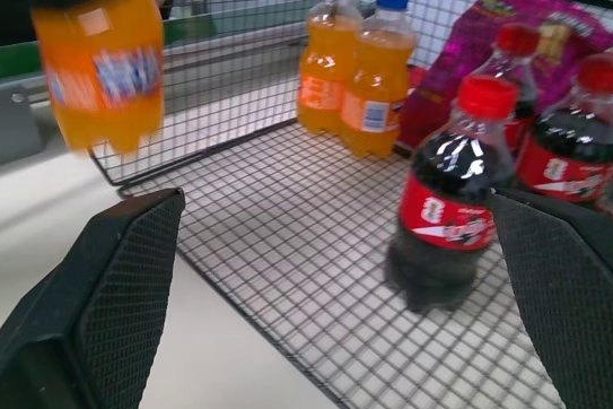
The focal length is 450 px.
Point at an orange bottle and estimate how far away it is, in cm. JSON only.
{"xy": [102, 45], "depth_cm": 21.6}
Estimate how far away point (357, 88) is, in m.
0.418
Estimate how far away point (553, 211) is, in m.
0.077
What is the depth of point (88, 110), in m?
0.232
